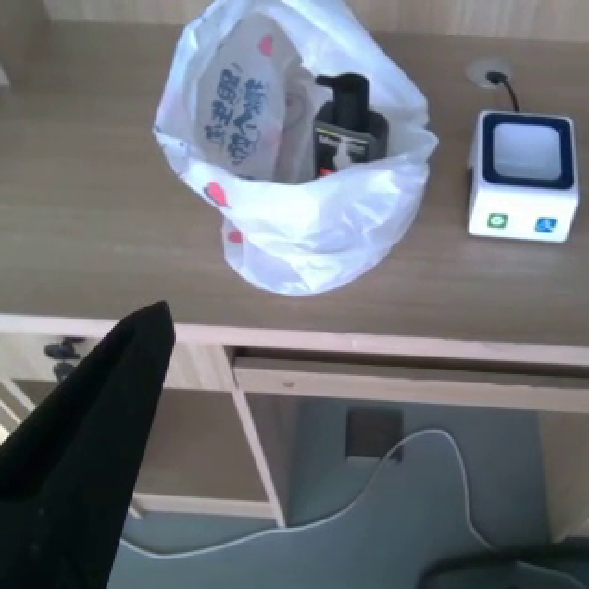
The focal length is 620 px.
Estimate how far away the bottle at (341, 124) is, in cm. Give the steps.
Physical size ~ 6.2 cm
Opposite edges: (316, 127), (386, 121)
Size in the image = sqrt((386 - 316)**2 + (127 - 121)**2) = 70 px
Distance = focal length * physical size / size in the image = 620 * 6.2 / 70 = 54.9 cm
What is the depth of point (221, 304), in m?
0.55
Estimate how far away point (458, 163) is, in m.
0.66
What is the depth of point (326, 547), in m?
1.14
